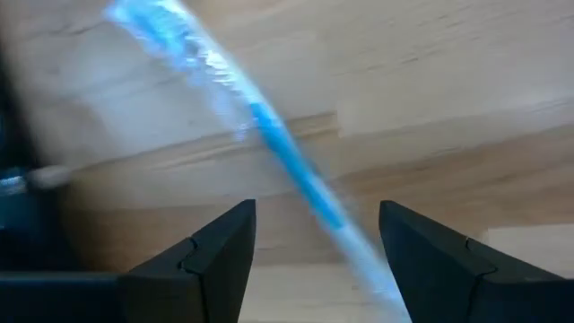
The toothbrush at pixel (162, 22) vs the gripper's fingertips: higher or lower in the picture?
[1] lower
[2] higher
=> 2
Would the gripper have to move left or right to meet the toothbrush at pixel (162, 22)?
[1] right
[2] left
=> 2
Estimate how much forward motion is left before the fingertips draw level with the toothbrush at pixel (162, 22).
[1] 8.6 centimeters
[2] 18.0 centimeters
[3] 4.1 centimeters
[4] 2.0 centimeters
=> 3
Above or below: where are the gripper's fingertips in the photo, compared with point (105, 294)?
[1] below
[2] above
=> 2
